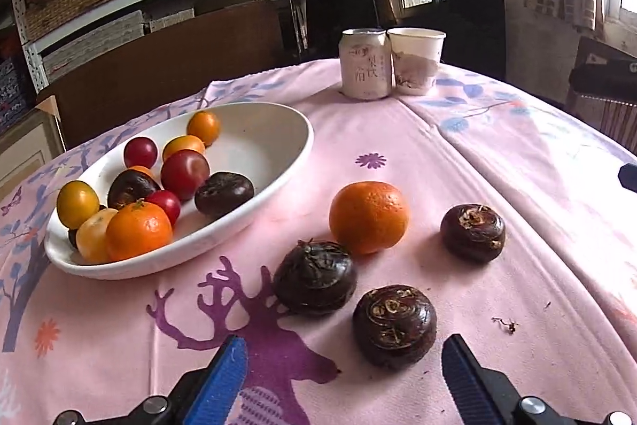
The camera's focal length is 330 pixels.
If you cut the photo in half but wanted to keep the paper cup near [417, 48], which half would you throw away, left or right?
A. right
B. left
B. left
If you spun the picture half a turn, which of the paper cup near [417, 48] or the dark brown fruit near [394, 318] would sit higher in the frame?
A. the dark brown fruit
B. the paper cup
A. the dark brown fruit
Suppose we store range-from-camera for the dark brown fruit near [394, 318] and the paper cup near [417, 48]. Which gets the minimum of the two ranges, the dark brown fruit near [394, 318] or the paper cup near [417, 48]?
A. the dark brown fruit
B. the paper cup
A. the dark brown fruit
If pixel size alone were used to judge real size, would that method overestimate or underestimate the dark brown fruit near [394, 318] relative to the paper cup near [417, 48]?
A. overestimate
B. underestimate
A. overestimate
